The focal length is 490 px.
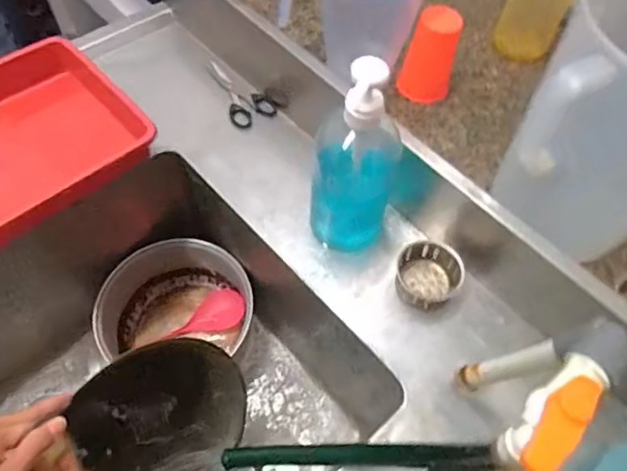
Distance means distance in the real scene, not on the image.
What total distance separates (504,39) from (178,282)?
0.67 meters

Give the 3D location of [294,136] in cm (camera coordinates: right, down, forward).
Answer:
(-2.6, -13.9, 69.1)

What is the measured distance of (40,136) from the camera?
700 millimetres

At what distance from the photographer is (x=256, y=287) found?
844 millimetres

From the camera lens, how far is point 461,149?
669 millimetres

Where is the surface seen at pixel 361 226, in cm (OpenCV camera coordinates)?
(5.7, -1.1, 58.3)

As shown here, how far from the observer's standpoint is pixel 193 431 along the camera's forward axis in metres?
0.66

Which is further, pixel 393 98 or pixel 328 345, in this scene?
pixel 328 345

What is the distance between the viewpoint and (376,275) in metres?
0.58

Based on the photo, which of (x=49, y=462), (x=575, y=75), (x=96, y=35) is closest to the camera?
(x=575, y=75)

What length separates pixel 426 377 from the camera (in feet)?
1.75

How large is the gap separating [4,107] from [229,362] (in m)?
0.48

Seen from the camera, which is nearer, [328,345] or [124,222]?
[124,222]

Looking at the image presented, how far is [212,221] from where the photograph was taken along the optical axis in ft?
2.63

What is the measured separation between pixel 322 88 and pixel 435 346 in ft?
1.47

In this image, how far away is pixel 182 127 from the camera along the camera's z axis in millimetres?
705

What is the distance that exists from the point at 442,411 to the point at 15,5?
5.909ft

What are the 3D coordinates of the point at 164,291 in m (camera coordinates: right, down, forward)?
(-0.267, 0.099, 0.878)

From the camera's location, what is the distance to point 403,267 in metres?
0.59

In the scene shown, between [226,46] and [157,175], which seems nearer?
[157,175]

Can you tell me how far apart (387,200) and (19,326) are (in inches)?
22.38

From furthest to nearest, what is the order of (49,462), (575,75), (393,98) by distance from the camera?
(393,98), (49,462), (575,75)

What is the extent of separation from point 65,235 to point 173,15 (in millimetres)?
399
